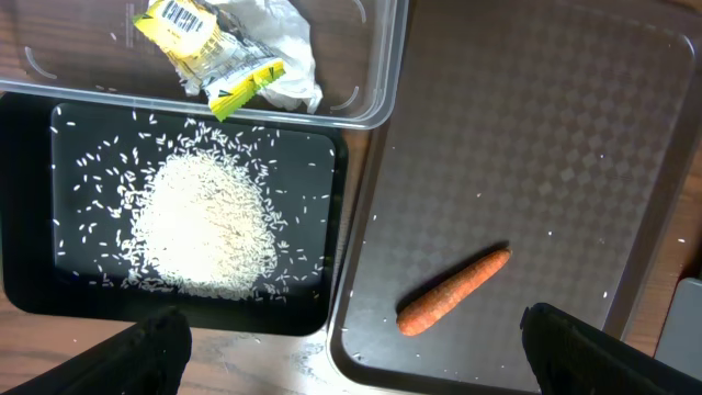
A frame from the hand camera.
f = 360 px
| the black tray at pixel (45, 289) lateral position vs fingertips | Left 27.9 centimetres. |
| axial distance tip to the black tray at pixel (45, 289) | 17.9 centimetres. |
